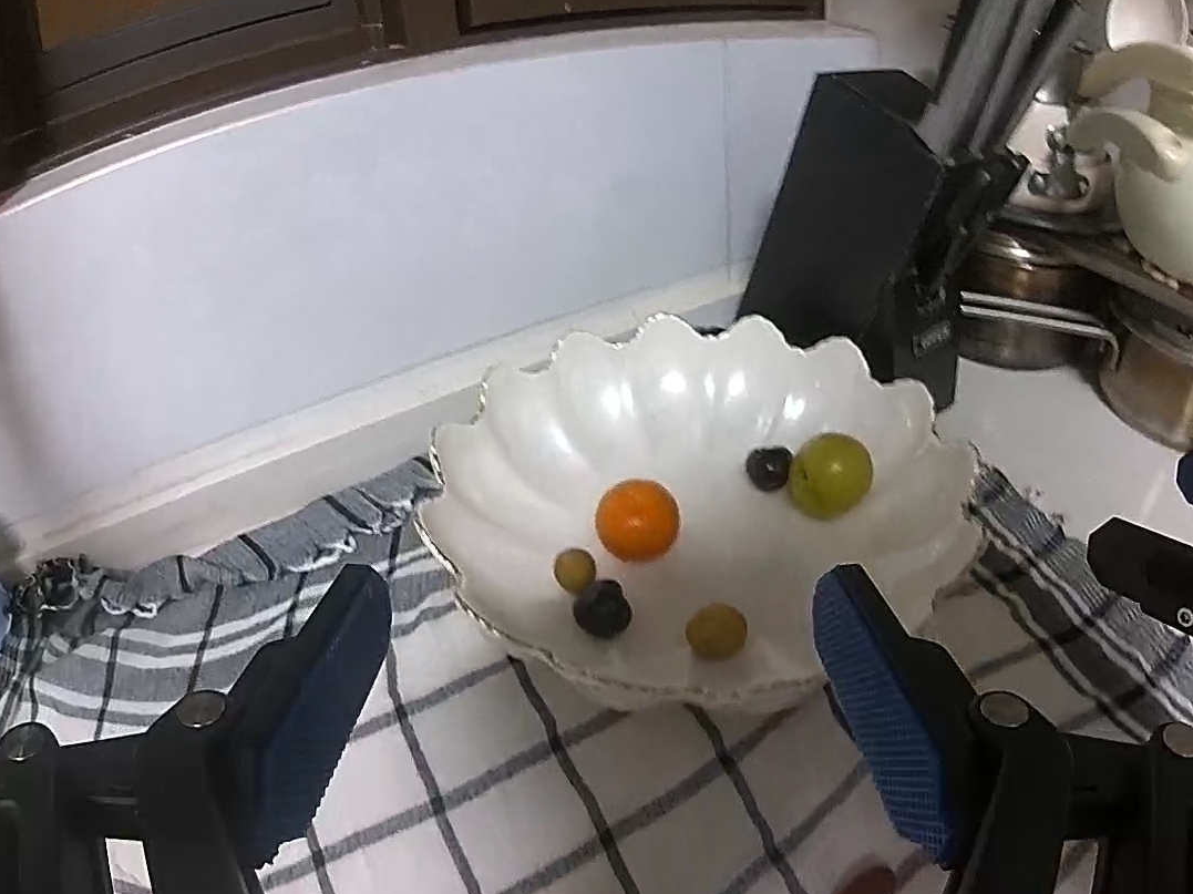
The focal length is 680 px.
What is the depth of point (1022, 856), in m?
0.05
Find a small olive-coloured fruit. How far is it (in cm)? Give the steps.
Pixel: (833, 469)
Edges: (830, 432), (830, 519)
Size in the image = 519 - 432 = 87 px
Real size ≈ 4.8 cm
Distance from the camera = focal length · real size / size in the image = 680 · 4.8 / 87 = 37.5 cm
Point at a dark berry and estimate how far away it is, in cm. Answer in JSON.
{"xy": [599, 608], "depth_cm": 30.9}
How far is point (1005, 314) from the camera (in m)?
0.44
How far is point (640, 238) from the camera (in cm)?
49.2
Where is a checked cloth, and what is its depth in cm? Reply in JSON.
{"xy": [526, 879], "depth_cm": 22.2}
